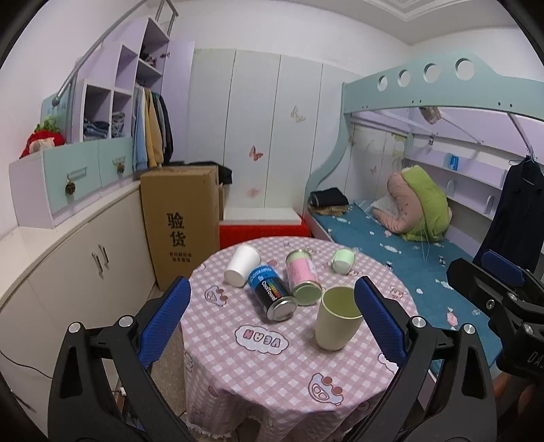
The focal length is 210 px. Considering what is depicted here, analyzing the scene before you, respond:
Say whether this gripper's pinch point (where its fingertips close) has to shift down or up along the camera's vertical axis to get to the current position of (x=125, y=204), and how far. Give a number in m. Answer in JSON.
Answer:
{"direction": "up", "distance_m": 0.110}

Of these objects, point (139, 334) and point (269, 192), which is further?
point (269, 192)

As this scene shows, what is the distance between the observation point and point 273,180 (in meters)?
1.888

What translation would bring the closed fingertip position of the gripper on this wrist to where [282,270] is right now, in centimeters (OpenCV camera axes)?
(2.7, 10.2, 41.2)

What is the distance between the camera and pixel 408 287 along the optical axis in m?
0.872

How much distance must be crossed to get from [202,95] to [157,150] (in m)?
0.685

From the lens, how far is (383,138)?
186.8 cm

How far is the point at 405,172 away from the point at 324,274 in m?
1.527

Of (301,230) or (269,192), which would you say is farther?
(269,192)

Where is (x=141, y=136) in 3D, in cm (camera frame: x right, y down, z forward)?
(-81.9, -51.3, 104.1)

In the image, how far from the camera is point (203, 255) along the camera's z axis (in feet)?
4.090

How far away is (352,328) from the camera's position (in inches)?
10.80

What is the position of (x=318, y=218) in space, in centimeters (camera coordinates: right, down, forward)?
(37.7, -0.6, 171.0)

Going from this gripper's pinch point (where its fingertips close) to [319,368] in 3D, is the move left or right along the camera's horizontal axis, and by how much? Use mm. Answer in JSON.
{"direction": "right", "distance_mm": 78}

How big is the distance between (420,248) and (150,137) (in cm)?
204.0

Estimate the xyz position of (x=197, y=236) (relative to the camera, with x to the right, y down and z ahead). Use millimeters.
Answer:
(-449, 105, 1196)

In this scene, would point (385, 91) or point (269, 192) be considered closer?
point (385, 91)

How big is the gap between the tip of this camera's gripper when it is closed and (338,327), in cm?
21.8

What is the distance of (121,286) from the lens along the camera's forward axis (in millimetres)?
807

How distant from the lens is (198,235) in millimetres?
1195

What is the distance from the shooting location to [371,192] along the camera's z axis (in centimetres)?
208.2

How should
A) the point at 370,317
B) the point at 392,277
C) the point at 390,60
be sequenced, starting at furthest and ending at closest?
the point at 390,60, the point at 392,277, the point at 370,317

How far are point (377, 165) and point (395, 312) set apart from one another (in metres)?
2.259

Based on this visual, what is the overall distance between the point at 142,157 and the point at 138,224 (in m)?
0.415

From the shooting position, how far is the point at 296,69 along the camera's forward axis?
5.003 ft

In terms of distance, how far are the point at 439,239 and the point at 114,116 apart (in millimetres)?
2531

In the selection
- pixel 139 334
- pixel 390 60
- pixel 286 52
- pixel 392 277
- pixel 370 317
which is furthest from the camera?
pixel 390 60
